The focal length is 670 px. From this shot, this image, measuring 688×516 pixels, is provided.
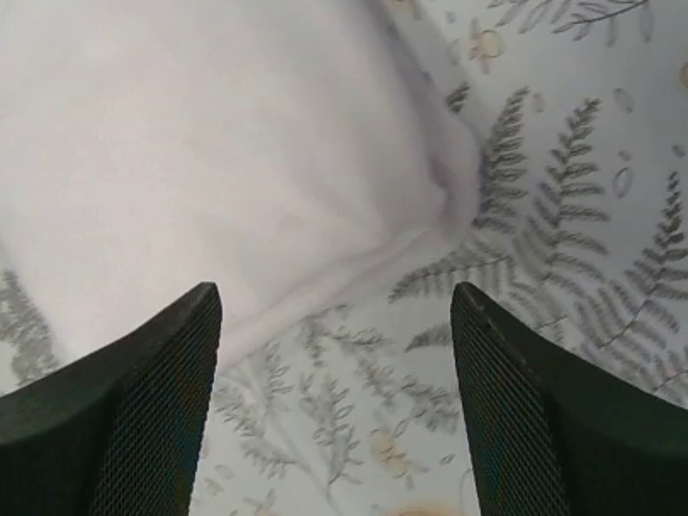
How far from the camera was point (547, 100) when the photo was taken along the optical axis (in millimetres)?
186

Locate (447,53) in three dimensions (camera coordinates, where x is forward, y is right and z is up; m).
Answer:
(0.196, 0.031, 0.061)

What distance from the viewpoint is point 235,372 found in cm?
27.6

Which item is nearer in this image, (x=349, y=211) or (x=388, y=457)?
(x=349, y=211)

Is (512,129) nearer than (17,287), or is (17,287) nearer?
(512,129)

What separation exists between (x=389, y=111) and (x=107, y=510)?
0.490 ft

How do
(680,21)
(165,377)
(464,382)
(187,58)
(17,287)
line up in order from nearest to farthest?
(165,377)
(464,382)
(680,21)
(187,58)
(17,287)

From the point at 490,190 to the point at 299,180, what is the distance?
59mm

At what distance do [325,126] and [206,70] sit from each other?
4.8cm

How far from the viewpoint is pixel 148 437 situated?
0.317 feet

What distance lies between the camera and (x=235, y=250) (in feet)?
0.755

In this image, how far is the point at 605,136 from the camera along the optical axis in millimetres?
181

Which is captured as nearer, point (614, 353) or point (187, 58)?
point (614, 353)

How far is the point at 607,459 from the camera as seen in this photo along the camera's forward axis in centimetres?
6.4

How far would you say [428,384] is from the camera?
0.759ft

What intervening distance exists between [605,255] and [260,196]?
0.353ft

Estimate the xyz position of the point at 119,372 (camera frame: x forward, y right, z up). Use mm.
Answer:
(94, -31, -16)

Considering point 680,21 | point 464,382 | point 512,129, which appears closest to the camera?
point 464,382

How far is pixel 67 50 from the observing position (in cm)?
23.2

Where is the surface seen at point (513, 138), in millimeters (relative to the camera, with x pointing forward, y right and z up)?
(193, 50, 35)

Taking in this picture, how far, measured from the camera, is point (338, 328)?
24.4 centimetres

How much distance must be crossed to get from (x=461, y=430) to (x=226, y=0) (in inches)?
6.31

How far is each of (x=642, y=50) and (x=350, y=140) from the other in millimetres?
85
